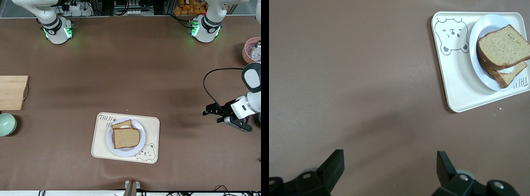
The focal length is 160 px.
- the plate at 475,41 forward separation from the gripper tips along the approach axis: 27.7 cm
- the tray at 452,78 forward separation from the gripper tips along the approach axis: 26.9 cm
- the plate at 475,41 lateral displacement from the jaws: Right: 21.0 cm
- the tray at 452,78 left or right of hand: Right
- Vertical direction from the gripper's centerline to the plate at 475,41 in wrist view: Up
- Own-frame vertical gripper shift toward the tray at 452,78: Up
